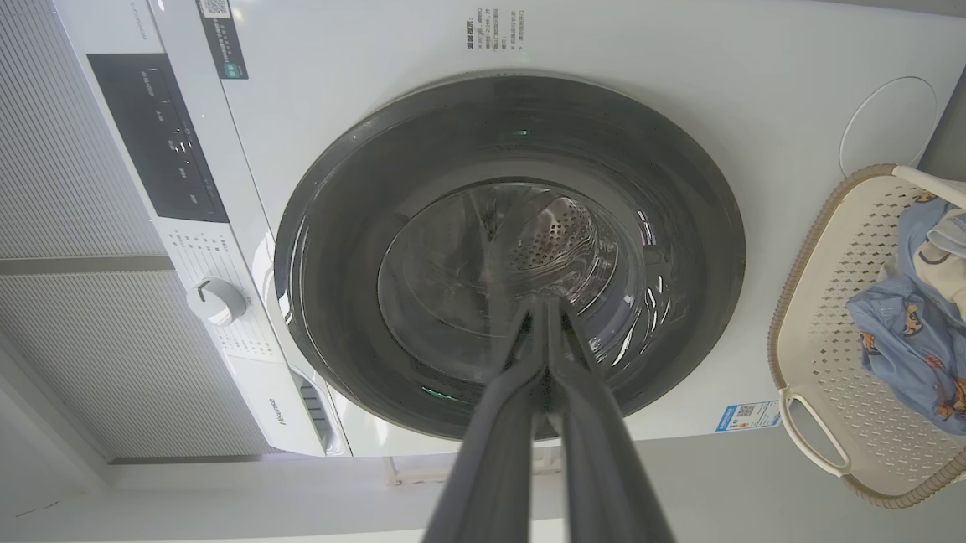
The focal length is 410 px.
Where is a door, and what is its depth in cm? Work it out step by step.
Position in the image: (334, 217)
Endpoints: (284, 285), (739, 214)
Size in the image = √((739 - 284)² + (285 - 214)²) = 461 px
Real size ≈ 44.7 cm
Distance from the camera = focal length × real size / size in the image = 410 × 44.7 / 461 = 39.8 cm
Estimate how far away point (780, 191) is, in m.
0.444
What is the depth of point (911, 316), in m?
0.395
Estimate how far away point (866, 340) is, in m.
0.422
